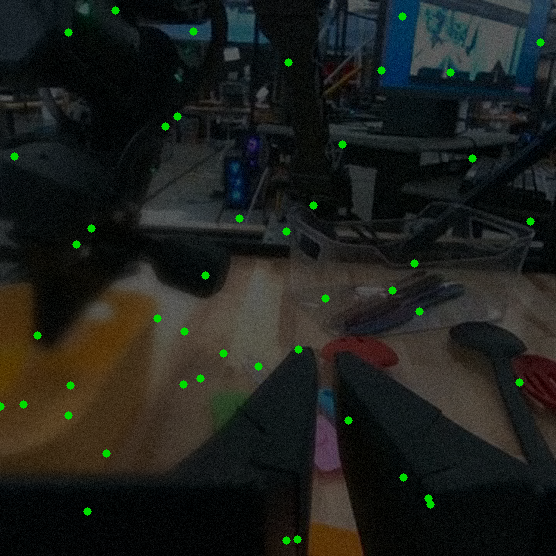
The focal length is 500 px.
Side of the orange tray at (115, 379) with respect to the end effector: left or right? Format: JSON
{"estimate": "left"}
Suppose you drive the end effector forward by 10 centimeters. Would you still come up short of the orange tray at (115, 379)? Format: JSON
{"estimate": true}
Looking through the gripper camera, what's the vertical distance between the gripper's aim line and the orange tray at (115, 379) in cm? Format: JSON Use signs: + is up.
{"up_cm": -11}
